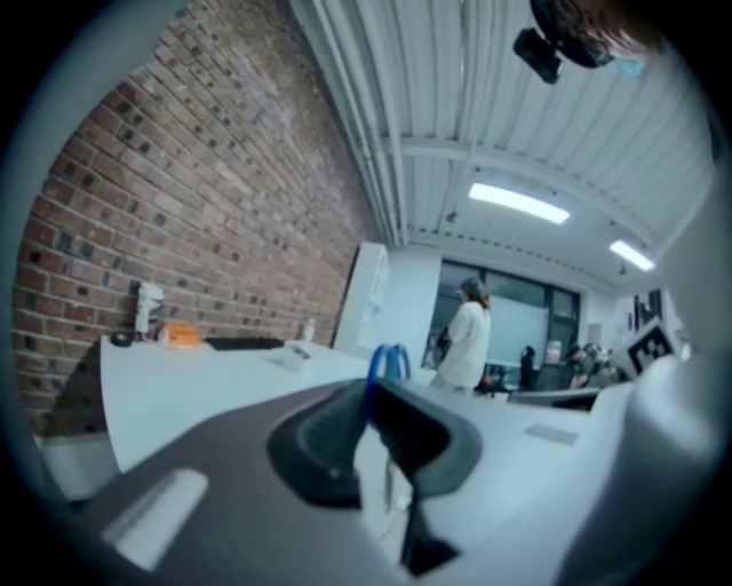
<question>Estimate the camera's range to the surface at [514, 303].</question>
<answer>about 2986 millimeters</answer>
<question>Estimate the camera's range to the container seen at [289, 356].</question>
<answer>about 660 millimeters</answer>
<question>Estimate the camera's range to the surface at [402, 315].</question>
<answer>about 2819 millimeters</answer>
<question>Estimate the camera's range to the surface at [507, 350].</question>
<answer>about 2821 millimeters</answer>
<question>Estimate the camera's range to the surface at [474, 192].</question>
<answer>about 1475 millimeters</answer>
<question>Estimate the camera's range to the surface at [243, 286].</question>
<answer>about 739 millimeters</answer>
